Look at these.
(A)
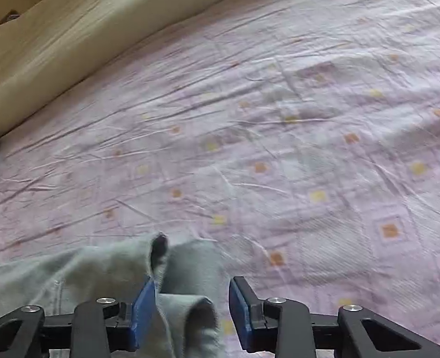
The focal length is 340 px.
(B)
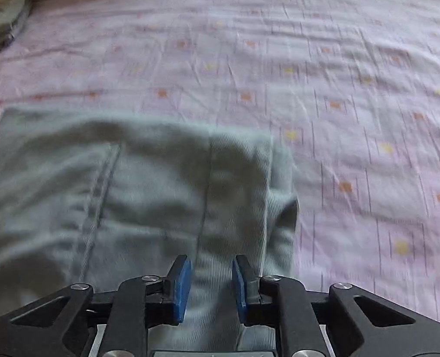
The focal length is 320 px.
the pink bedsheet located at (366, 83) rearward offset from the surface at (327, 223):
76 mm
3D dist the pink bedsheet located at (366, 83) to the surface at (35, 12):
637 mm
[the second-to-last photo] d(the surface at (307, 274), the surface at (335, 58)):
227 mm
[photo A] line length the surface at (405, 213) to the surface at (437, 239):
29 mm
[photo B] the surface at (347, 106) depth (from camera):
270 mm
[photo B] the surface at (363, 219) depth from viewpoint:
206 mm
